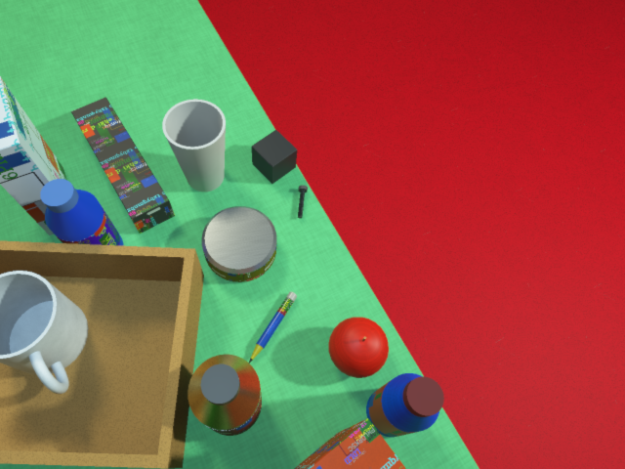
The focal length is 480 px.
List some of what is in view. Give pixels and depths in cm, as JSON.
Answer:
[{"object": "can", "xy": [239, 243], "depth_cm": 52.7}, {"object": "mug", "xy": [21, 320], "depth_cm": 49.7}, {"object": "box", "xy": [10, 145], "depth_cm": 41.4}, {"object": "bottle", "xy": [226, 395], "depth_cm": 36.6}]

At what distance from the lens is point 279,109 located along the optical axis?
4.968ft

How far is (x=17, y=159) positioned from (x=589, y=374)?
4.332 feet

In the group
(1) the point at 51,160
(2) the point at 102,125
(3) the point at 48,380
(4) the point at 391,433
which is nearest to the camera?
(3) the point at 48,380

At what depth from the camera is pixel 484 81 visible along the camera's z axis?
5.372ft

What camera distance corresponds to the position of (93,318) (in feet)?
1.669

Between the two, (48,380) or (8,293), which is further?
(8,293)

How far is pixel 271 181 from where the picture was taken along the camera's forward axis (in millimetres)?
599

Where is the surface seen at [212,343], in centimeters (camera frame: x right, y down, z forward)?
(-10.9, 11.8, 51.1)

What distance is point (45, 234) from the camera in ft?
1.803

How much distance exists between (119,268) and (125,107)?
10.09 inches

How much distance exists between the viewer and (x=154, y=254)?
0.471m

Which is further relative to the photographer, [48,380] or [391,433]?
[391,433]

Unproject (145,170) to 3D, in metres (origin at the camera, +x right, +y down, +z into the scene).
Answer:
(-0.198, -0.076, 0.555)

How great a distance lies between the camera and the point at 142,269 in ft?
1.647

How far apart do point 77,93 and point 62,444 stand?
45.1 centimetres

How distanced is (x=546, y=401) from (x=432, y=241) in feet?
1.575

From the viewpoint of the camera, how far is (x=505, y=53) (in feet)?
5.593
